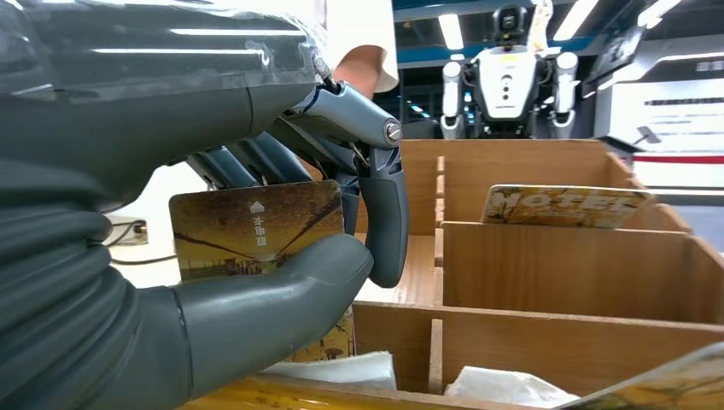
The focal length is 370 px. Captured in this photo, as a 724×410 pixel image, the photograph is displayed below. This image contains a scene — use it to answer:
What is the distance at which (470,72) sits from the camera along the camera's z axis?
6.685 ft
